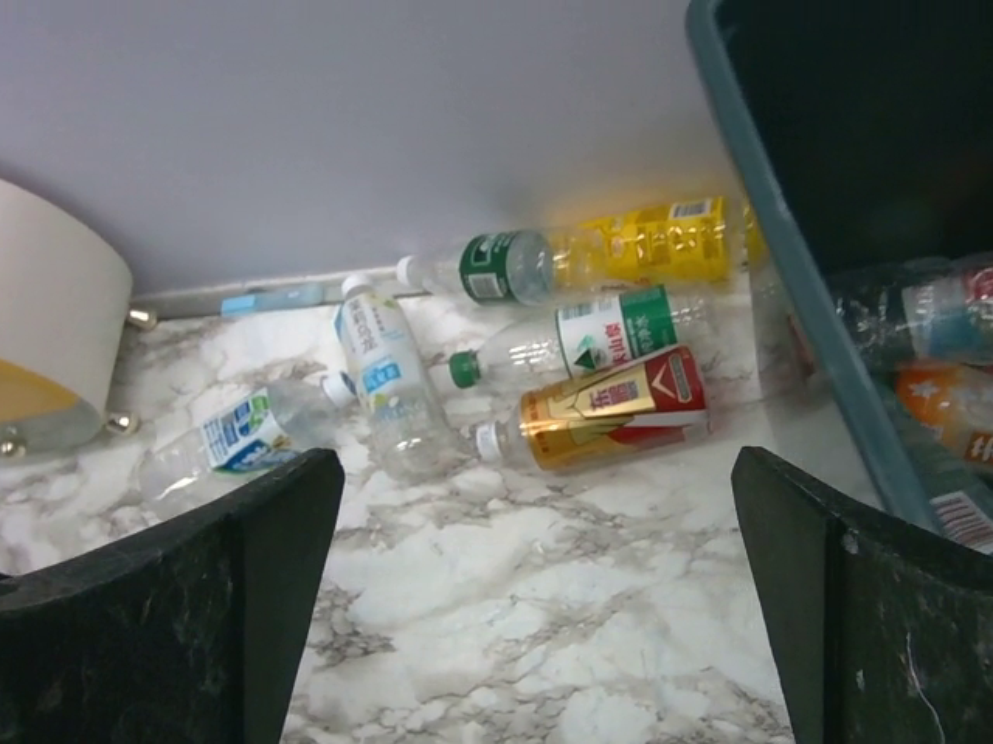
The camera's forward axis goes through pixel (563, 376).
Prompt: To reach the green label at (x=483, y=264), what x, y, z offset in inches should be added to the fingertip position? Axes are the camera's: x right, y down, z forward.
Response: (-2.4, -4.5, 16.6)

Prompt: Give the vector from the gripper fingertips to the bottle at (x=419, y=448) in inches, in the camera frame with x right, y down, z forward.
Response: (-4.3, 1.6, 15.6)

